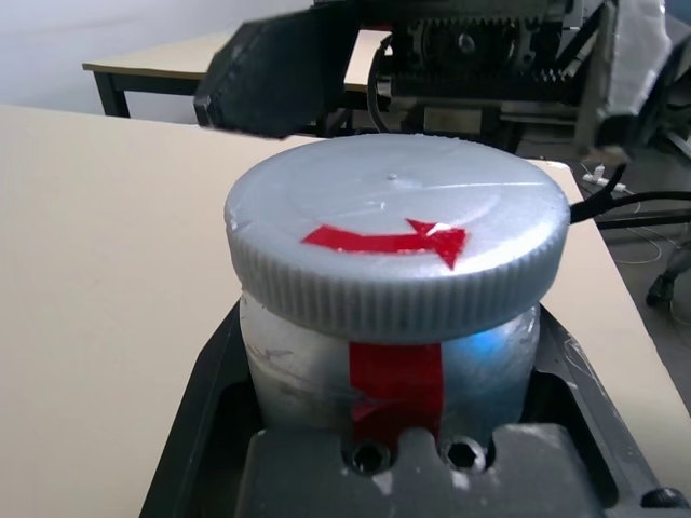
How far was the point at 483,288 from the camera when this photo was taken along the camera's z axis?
61 mm

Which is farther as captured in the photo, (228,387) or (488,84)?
(488,84)

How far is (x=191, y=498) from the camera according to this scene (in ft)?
0.204

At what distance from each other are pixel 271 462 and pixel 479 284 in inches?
1.54

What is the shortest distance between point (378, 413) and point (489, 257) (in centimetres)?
3.1

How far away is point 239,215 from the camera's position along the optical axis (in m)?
0.074

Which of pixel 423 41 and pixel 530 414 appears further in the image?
pixel 423 41

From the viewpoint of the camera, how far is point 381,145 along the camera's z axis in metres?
0.099

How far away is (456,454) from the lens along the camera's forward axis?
0.064 metres

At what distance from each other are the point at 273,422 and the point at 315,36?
0.445ft

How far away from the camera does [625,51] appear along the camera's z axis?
0.100 m

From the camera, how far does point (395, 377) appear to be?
67 mm

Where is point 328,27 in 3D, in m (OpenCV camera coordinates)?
(-0.006, -0.090, 0.162)

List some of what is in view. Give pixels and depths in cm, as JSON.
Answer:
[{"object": "lid", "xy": [398, 232], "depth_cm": 6.7}]

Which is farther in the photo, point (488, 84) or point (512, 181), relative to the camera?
point (488, 84)

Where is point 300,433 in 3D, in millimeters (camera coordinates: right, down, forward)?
(-7, 26, 64)

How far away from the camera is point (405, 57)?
7.09 inches

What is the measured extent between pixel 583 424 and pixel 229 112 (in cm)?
11.8
